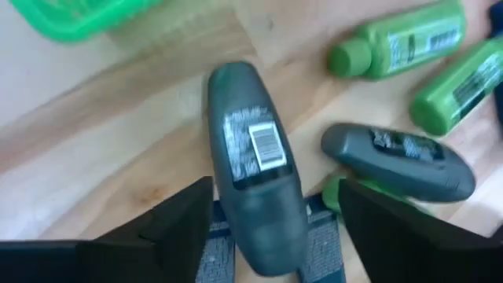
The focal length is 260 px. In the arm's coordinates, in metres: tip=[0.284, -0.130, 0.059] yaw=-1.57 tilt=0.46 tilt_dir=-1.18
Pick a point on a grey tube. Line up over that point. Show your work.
Grey tube: pixel (250, 181)
Going straight down, the gripper lands at: (262, 178)
Offset right in the picture ≈ -0.005 m
Offset up in the picture ≈ -0.001 m
Picture right, in the arm's axes = (cos(yaw), sin(yaw)) = (cos(-1.57), sin(-1.57)) = (0.001, -1.000)
Picture up, in the arm's axes = (-sin(yaw), cos(yaw)) = (1.000, 0.001)
Move = offset right × picture right + offset up × picture up = -0.005 × (0.001, -1.000) + (-0.001) × (1.000, 0.001) = (-0.001, 0.005) m
New position = tip + move = (0.284, -0.130) + (-0.001, 0.005) = (0.283, -0.125) m
Length of the move = √((-0.001)² + 0.005²) = 0.005 m
Already lined up (within 0.02 m)? 0.005 < 0.02, so yes
